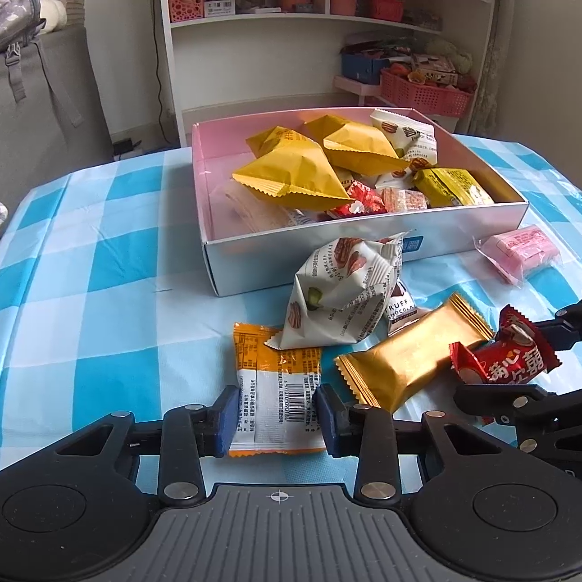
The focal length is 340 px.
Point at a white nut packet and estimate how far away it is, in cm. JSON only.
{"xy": [343, 293], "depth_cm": 15.8}
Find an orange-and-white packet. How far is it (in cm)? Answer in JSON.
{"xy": [276, 397], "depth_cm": 15.1}
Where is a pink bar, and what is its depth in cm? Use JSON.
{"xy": [519, 247], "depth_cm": 20.1}
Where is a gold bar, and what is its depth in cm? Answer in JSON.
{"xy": [411, 356], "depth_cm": 17.1}
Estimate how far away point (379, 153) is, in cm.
24.2
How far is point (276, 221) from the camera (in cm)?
22.3
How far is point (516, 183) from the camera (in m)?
0.317
